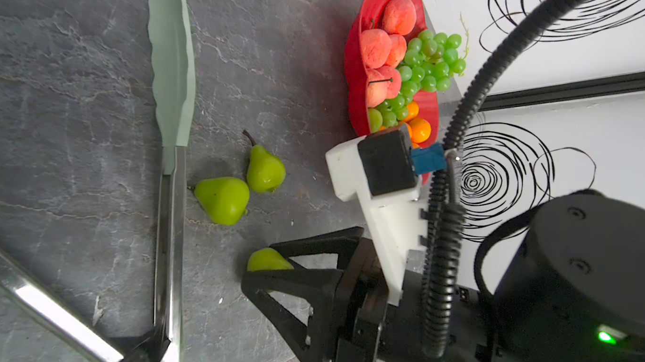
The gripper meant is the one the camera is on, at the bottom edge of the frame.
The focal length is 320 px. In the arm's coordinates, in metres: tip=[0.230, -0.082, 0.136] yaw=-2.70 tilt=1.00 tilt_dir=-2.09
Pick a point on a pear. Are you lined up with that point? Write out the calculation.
Pear: pixel (221, 194)
Where the gripper would land if it went straight down: (113, 286)
Gap right in the image ≈ 0.053 m
Gap up in the image ≈ 0.047 m
Image right, in the arm's axes = (cos(yaw), sin(yaw)) = (cos(-2.70), sin(-2.70)) = (-0.904, -0.427)
Image up, in the arm's axes = (-sin(yaw), cos(yaw)) = (0.427, -0.904)
Move = gap right * image right + gap up * image up = 0.053 * (-0.904, -0.427) + 0.047 * (0.427, -0.904) = (-0.028, -0.065) m
Target = tip + move = (0.230, -0.082) + (-0.028, -0.065) = (0.202, -0.147) m
Length of the move = sqrt((-0.028)^2 + (-0.065)^2) = 0.071 m
Lined up (within 0.02 m)? 0.071 >= 0.02, so no
